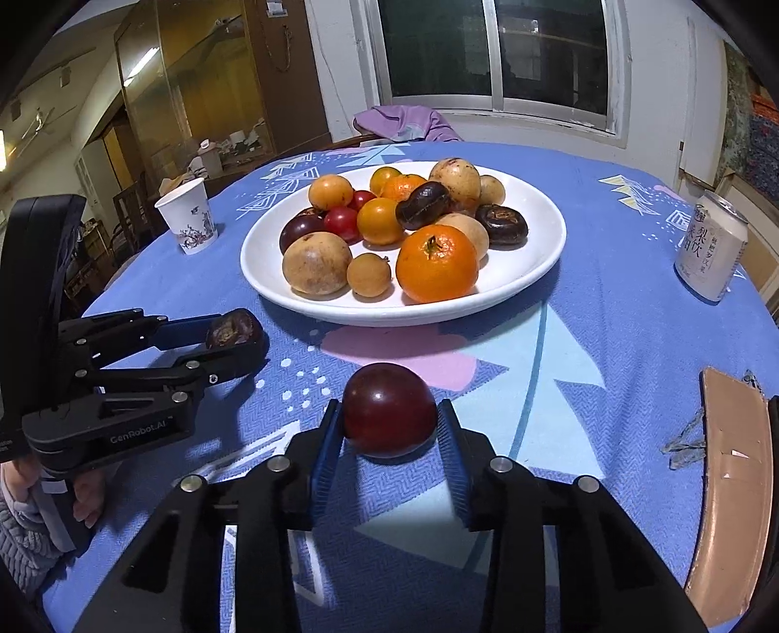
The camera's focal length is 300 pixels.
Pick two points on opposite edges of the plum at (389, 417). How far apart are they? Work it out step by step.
Physical size ≈ 3.9 cm
Opposite edges: (379, 363), (397, 456)
Apparent size = √((397 - 379)² + (456 - 363)²) = 95 px
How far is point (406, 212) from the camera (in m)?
0.189
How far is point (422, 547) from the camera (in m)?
0.098
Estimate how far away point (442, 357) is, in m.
0.162
